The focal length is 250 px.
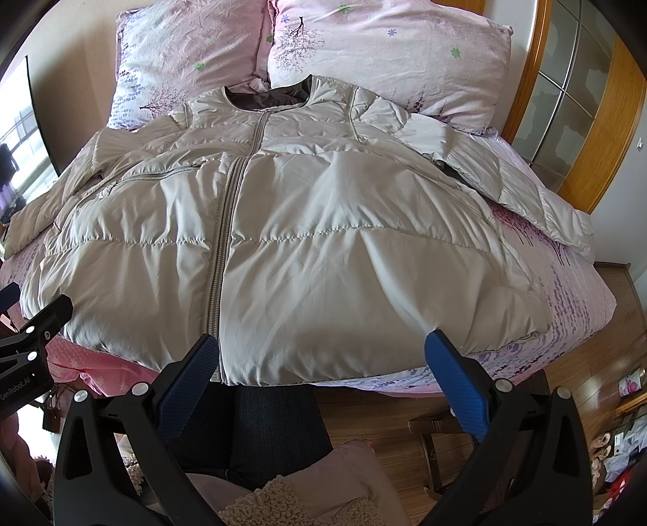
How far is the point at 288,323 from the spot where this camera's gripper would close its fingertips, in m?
0.020

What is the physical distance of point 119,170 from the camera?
0.815 ft

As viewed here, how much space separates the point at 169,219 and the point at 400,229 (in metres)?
0.178

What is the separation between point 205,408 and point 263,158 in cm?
34.3

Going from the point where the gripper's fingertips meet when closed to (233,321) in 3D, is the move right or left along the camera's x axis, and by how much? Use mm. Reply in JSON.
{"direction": "left", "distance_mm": 52}

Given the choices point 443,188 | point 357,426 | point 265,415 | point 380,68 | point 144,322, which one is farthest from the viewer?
point 357,426

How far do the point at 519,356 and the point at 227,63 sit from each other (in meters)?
0.707

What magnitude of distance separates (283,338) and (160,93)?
0.600 meters

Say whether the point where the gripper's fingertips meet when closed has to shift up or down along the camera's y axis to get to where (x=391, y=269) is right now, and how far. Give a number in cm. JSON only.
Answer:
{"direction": "up", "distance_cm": 3.4}

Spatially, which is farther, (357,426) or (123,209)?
(357,426)

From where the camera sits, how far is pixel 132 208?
0.172 metres

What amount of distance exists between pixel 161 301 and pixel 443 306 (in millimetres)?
179

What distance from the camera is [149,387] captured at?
6.3 cm

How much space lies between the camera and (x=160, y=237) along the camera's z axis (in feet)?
0.541

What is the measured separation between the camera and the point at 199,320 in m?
0.141

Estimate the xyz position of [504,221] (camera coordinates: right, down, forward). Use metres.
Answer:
(0.261, -0.062, 0.281)

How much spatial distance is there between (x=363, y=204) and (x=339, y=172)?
0.133 ft

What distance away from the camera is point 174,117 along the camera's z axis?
377 mm

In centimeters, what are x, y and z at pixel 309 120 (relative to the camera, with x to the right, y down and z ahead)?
(-1.8, -24.1, 36.9)

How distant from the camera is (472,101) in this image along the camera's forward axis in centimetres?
40.8

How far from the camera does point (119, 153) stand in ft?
0.871

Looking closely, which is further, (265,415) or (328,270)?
(265,415)

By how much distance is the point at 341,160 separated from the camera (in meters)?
0.209

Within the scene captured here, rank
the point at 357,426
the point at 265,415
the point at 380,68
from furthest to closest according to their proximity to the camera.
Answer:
the point at 357,426 → the point at 380,68 → the point at 265,415

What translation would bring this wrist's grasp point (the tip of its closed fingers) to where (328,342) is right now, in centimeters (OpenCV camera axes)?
(0.3, 0.5, 0.1)

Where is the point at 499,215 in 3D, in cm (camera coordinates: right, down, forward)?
(25.6, -7.1, 28.6)

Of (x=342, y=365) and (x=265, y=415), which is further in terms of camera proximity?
(x=265, y=415)
